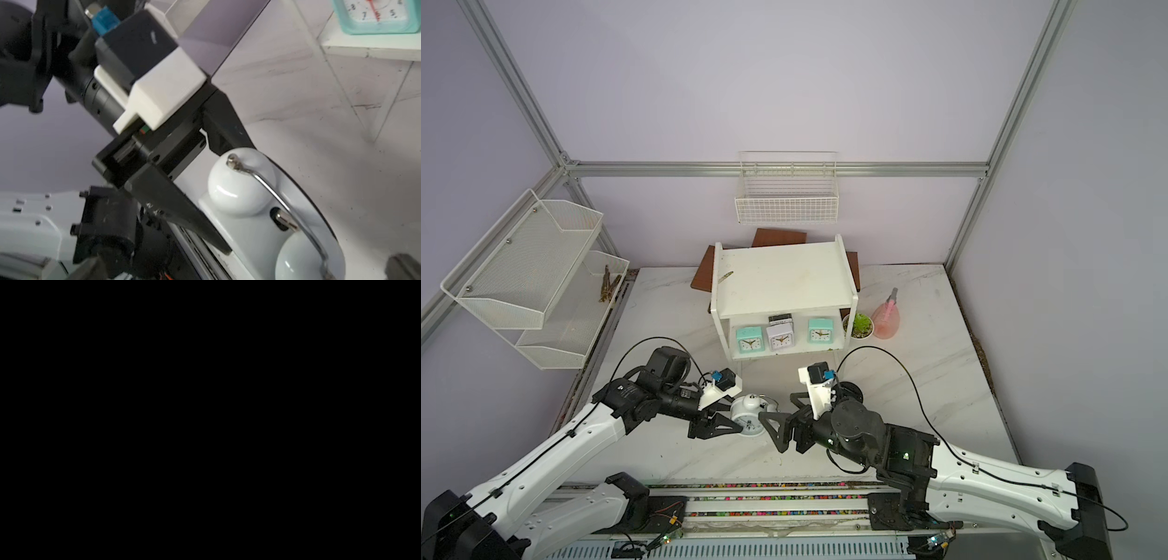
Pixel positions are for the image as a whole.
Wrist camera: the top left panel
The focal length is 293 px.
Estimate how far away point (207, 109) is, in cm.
21.2
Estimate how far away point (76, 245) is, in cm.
34.3
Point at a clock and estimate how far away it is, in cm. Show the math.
Pixel: (266, 225)
Edges: (238, 258), (312, 203)
Apparent span = √((312 - 238)² + (258 - 203)²) = 92 px
Actual span ≈ 4.6 cm
Depth = focal length · actual span / apparent span = 293 · 4.6 / 92 = 14.7 cm
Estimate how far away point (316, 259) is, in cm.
13.5
